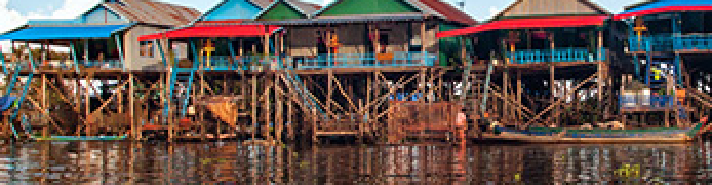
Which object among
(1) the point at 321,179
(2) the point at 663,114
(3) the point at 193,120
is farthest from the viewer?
(3) the point at 193,120

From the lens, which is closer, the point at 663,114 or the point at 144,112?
the point at 663,114

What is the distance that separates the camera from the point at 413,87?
166 feet

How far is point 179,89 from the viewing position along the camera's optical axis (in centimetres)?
5411

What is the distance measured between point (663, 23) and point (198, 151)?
19.5m

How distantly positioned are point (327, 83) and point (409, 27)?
505cm

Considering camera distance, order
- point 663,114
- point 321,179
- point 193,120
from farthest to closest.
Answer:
point 193,120 → point 663,114 → point 321,179

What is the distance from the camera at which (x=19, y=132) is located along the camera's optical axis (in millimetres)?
53558

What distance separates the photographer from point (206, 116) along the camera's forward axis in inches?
1988

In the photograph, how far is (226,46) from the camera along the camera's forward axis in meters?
52.4

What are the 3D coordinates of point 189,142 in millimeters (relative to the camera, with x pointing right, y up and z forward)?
(-6798, -2082, 50136)

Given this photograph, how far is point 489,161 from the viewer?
30.6m

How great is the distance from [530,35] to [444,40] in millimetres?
3931

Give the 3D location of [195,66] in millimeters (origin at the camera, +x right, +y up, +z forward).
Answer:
(-6693, 1094, 51203)

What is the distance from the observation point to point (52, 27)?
54.0 metres

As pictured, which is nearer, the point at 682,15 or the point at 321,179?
the point at 321,179

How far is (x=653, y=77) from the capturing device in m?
44.1

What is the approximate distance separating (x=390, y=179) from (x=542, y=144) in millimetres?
18457

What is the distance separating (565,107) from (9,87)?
24400 mm

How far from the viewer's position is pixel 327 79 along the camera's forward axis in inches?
2089

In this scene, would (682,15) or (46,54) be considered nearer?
(682,15)

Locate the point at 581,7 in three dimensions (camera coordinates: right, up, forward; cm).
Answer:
(897, 340, 4606)

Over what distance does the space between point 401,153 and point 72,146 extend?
14.9 m
